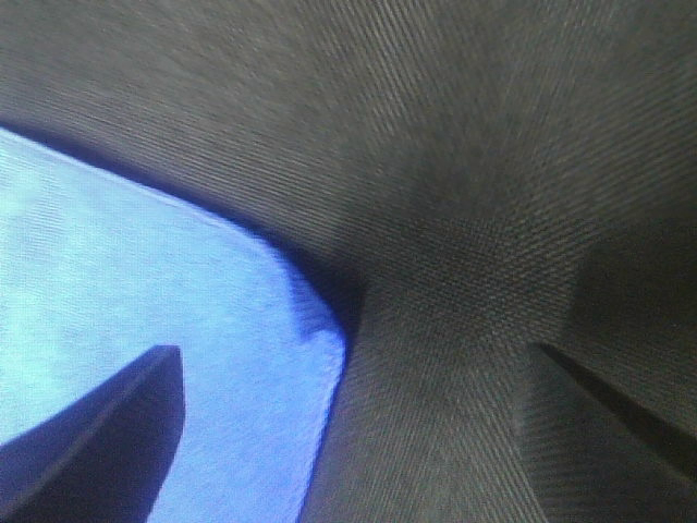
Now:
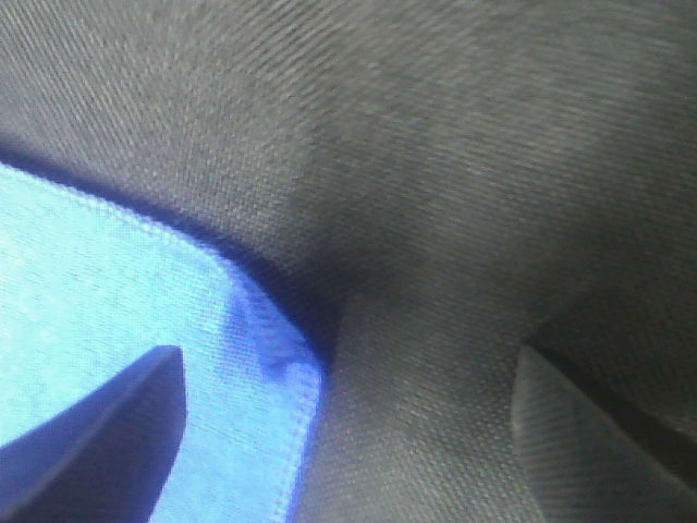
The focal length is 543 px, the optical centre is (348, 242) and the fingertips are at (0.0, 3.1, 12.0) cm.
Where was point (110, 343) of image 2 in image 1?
[170, 318]
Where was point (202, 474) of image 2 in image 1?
[240, 434]
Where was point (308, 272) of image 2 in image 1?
[339, 261]
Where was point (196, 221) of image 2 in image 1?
[249, 217]
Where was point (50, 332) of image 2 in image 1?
[124, 308]
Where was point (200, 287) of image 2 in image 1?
[249, 270]
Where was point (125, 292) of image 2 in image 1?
[189, 275]
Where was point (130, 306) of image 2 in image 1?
[189, 287]
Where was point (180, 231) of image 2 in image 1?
[235, 224]
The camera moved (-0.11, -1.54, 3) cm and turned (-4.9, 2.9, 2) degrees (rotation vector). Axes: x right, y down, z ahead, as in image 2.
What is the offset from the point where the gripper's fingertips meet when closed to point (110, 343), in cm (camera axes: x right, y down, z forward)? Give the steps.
In image 1: (170, 318)
Lens distortion: small
With the camera's turn undone = (170, 318) rotated by (4.9, -2.9, -2) degrees = (143, 279)
Disparity in y = 279 - 343 = -64 px
Pixels from centre = 279 - 242 = 37 px
Depth = (focal length · move down - pixels from centre · move ahead) / disparity = (543 · (-1.54) - 37 · 3) / (-64) = (-836.22 - 111) / (-64) = -947.22 / (-64) = 14.8 cm
Right of the camera = (x - centre x) · depth / focal length = (110 - 348) · 14.8 / 543 = -6.5 cm
Down from the camera = (y - centre y) · depth / focal length = (343 - 242) · 14.8 / 543 = 2.8 cm
Offset = (right, down, depth) - fingertips = (-6.5, 2.8, 14.8) - (0.0, 3.1, 12.0) = (-6.5, -0.3, 2.8) cm
Between the fingers? no
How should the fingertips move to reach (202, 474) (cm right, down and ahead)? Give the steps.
In image 1: (240, 434)
Lens distortion: small
With the camera's turn undone = (240, 434) rotated by (4.9, -2.9, -2) degrees = (220, 389)
Disparity in y = 389 - 474 = -85 px
Pixels from centre = 389 - 242 = 147 px
Depth = (focal length · move down - pixels from centre · move ahead) / disparity = (543 · (-1.54) - 147 · 3) / (-85) = (-836.22 - 441) / (-85) = -1277.22 / (-85) = 15.0 cm
Right of the camera = (x - centre x) · depth / focal length = (202 - 348) · 15.0 / 543 = -4.0 cm
Down from the camera = (y - centre y) · depth / focal length = (474 - 242) · 15.0 / 543 = 6.4 cm
Offset = (right, down, depth) - fingertips = (-4.0, 6.4, 15.0) - (0.0, 3.1, 12.0) = (-4.0, 3.3, 3.0) cm
Between the fingers? no
